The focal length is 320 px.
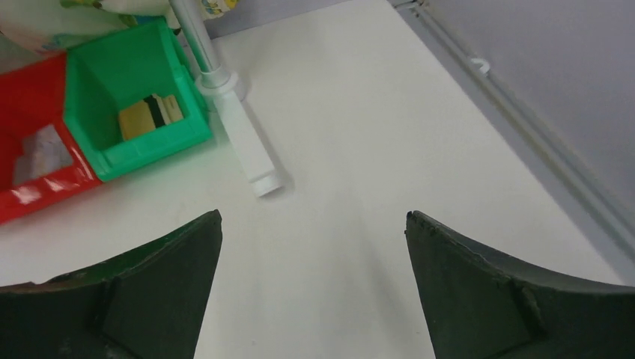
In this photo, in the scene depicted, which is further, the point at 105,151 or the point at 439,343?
the point at 105,151

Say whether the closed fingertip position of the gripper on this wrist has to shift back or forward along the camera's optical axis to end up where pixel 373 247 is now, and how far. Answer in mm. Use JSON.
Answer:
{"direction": "forward", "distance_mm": 126}

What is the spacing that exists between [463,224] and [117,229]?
330 mm

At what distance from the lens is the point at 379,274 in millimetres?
262

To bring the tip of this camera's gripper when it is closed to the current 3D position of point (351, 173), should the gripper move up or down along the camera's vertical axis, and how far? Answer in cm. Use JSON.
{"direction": "up", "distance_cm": 2.3}

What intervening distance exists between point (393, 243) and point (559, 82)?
0.254 m

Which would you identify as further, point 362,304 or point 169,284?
point 362,304

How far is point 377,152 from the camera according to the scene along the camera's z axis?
331 millimetres

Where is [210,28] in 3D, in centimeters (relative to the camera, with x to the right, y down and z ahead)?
(-15.9, -23.1, 48.7)

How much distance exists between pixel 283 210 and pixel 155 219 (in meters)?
0.132

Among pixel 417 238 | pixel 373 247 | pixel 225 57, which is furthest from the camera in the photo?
pixel 225 57

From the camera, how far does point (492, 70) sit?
0.421 metres

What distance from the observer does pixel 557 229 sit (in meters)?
0.261

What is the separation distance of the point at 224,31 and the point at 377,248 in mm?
412

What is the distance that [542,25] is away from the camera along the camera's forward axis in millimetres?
336

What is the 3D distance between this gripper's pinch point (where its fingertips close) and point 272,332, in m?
0.145

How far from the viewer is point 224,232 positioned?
304 millimetres

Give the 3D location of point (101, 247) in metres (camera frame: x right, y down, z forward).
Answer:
(-0.210, 0.066, 0.314)

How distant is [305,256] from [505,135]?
244 mm

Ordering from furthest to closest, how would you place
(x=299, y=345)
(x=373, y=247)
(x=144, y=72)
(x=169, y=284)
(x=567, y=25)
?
(x=144, y=72), (x=567, y=25), (x=373, y=247), (x=299, y=345), (x=169, y=284)

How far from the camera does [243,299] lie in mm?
266

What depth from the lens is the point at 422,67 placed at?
395 mm

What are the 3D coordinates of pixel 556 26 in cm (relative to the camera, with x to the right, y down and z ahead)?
(24.0, -15.4, 32.0)

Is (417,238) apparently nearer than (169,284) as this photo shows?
No

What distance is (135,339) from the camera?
79 mm

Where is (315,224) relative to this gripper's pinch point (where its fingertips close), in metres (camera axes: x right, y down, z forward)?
(0.001, 0.023, 0.146)

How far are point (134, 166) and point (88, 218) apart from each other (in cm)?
7.6
